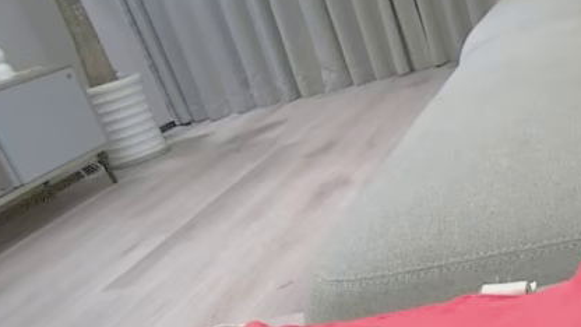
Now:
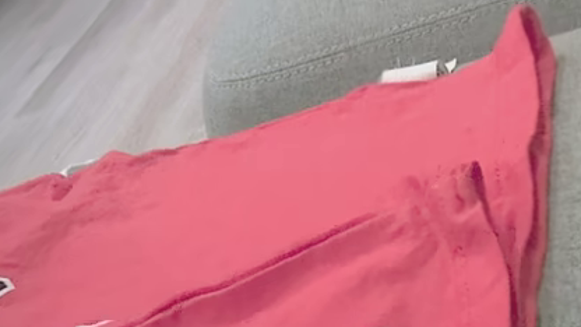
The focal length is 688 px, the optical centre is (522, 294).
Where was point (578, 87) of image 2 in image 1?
out of view
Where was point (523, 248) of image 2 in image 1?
out of view
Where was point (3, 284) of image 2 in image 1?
out of view
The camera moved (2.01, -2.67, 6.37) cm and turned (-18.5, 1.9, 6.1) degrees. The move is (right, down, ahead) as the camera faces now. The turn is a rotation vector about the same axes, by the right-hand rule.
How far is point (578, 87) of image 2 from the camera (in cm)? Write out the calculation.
Same point in image 1: out of view, so can't triangulate
Depth ~ 26.6 cm
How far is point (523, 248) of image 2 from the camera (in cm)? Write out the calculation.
Same point in image 1: out of view, so can't triangulate
Depth ~ 19.5 cm
